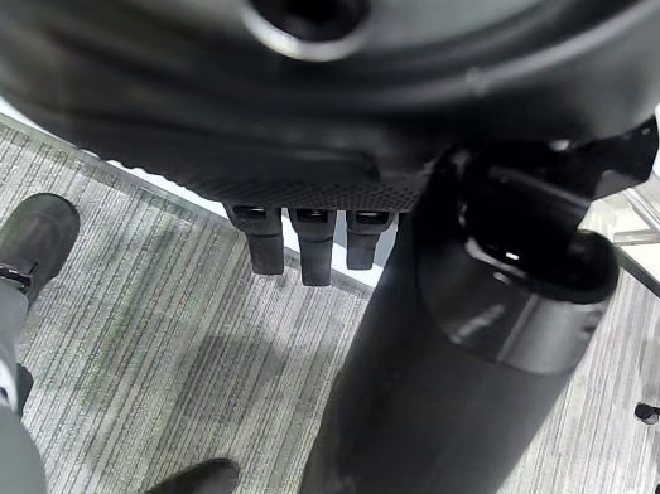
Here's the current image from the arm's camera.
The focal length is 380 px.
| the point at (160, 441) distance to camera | 52.8 centimeters |
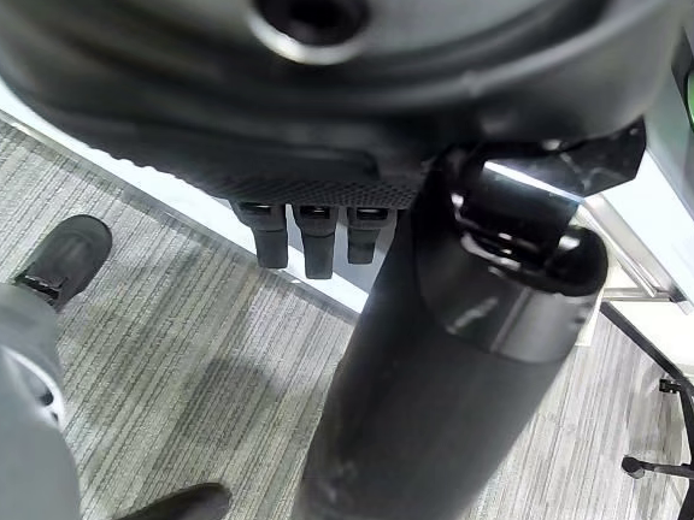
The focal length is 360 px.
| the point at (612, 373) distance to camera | 99.4 centimeters |
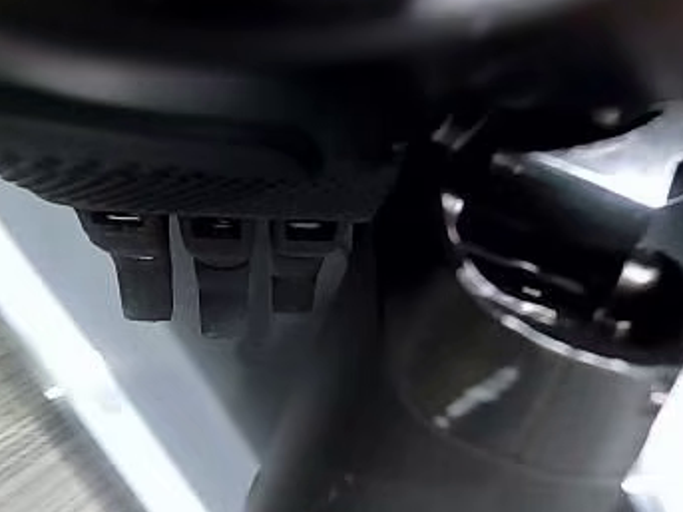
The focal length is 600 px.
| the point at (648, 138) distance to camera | 6.6 centimeters |
